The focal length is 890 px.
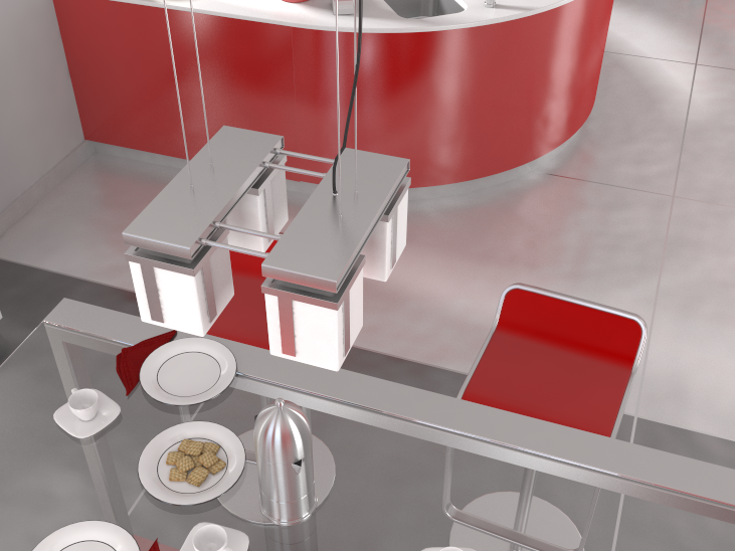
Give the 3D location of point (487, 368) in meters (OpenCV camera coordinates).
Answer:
(0.32, 0.25, 2.36)

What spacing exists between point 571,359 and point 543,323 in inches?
5.0

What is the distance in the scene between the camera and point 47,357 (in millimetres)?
2017

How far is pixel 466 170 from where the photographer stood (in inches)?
166

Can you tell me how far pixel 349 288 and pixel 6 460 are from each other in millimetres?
1028

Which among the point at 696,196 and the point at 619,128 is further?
the point at 619,128

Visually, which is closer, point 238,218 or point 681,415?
point 238,218

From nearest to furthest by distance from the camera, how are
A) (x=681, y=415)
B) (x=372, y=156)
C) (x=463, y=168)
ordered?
(x=372, y=156), (x=681, y=415), (x=463, y=168)

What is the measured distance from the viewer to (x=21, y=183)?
4.16m

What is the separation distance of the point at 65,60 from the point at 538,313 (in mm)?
2899

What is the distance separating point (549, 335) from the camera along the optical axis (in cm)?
244

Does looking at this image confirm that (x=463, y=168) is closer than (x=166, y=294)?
No

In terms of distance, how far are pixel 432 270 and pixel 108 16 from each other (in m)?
1.88

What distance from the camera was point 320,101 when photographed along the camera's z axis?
3.96 meters

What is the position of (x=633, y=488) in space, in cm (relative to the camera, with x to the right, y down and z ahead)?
(52, 41, 174)

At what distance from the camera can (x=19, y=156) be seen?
13.5ft

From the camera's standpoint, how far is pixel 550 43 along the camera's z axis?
4030 mm

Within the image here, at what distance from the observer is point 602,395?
2.29 meters

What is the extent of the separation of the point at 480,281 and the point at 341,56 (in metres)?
1.12

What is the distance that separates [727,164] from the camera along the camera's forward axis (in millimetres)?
4561

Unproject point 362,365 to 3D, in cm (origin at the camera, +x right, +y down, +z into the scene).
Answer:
(-2, 35, 342)

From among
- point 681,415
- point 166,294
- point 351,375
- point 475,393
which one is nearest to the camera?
point 166,294

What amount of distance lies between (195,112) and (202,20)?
0.47m
